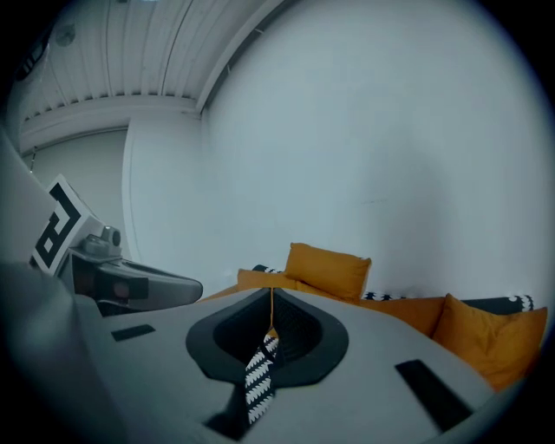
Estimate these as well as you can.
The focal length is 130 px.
more distant of the point at (251, 250) / the point at (356, 296): point at (251, 250)
measured distance the point at (171, 126) to the point at (335, 185) (millimetres): 2081
farther from lens, the point at (311, 208) or the point at (395, 260): point at (311, 208)
distance from camera to the point at (171, 126) (millimetres): 1202
foreground pick, the point at (335, 185) vs the point at (226, 315): point at (226, 315)
Distance (the point at (356, 296), the point at (251, 250)) (millimetres): 817
